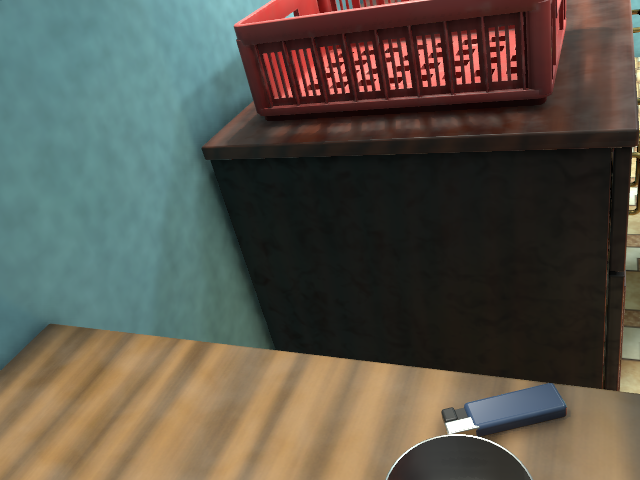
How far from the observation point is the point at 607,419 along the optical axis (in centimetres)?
40.0

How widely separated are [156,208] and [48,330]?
223mm

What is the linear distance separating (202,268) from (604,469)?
2.070 ft

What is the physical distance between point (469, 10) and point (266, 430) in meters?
0.508

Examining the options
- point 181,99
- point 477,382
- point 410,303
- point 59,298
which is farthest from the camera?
point 410,303

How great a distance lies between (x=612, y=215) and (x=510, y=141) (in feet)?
0.497

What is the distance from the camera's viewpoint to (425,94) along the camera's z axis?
0.770 metres

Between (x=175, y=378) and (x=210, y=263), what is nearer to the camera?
(x=175, y=378)

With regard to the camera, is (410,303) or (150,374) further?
(410,303)

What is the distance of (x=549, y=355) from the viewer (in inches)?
33.77

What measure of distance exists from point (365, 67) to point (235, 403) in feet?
2.087

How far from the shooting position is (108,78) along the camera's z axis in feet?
2.334

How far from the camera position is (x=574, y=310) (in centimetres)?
79.9

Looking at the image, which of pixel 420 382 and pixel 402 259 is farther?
pixel 402 259

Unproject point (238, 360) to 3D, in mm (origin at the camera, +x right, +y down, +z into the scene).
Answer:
(-71, 104, 527)

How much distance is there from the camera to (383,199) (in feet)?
2.656

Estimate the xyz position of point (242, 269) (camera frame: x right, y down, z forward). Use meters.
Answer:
(-0.126, 0.048, 0.990)

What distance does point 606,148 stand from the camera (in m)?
0.664

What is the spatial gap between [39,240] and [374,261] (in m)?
0.444

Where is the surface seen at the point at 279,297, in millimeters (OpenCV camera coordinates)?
(-66, 94, 994)

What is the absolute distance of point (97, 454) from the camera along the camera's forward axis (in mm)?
472

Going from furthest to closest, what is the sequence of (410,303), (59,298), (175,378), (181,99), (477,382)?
(410,303)
(181,99)
(59,298)
(175,378)
(477,382)

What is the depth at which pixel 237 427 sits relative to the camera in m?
0.464
